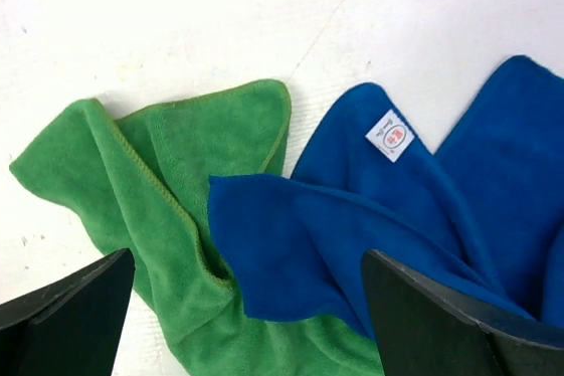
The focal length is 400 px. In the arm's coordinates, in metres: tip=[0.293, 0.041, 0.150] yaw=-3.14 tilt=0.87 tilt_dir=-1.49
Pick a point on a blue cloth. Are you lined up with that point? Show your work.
Blue cloth: pixel (468, 215)
Spot straight below the gripper: (263, 239)
Gap right in the image: about 0.133 m
Gap up in the image: about 0.016 m
Image right, in the arm's axes = (cos(yaw), sin(yaw)) = (cos(-3.14), sin(-3.14)) = (-1.000, -0.002)
Image up, in the arm's axes = (-sin(yaw), cos(yaw)) = (0.002, -1.000)
Move = gap right * image right + gap up * image up = 0.133 * (-1.000, -0.002) + 0.016 * (0.002, -1.000) = (-0.133, -0.016) m
New position = tip + move = (0.293, 0.041) + (-0.133, -0.016) = (0.160, 0.025) m
Distance to move = sqrt((-0.133)^2 + (-0.016)^2) = 0.134 m
Lined up (within 0.02 m)? 0.134 >= 0.02, so no
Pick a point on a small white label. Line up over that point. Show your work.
Small white label: pixel (390, 135)
Spot straight below the gripper: (263, 239)
Gap right in the image: about 0.083 m
Gap up in the image: about 0.069 m
Image right, in the arm's axes = (cos(yaw), sin(yaw)) = (cos(-3.14), sin(-3.14)) = (-1.000, -0.002)
Image up, in the arm's axes = (-sin(yaw), cos(yaw)) = (0.002, -1.000)
Move = gap right * image right + gap up * image up = 0.083 * (-1.000, -0.002) + 0.069 * (0.002, -1.000) = (-0.083, -0.069) m
New position = tip + move = (0.293, 0.041) + (-0.083, -0.069) = (0.210, -0.028) m
Distance to move = sqrt((-0.083)^2 + (-0.069)^2) = 0.108 m
Already lined up (within 0.02 m)? 0.108 >= 0.02, so no
